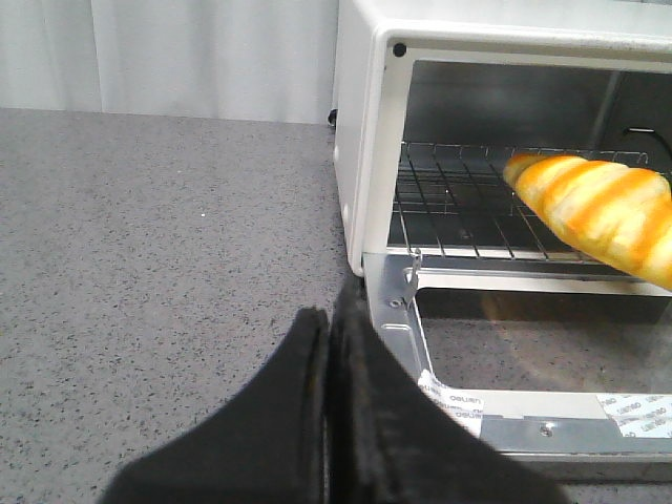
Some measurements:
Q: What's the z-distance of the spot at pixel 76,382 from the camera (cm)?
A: 31 centimeters
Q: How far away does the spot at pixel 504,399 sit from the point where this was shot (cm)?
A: 28 centimeters
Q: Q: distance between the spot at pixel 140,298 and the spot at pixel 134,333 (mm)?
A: 38 millimeters
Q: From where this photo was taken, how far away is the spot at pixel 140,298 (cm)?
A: 38 centimeters
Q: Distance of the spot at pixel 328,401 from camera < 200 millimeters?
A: yes
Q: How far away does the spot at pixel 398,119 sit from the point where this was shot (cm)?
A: 33 centimeters
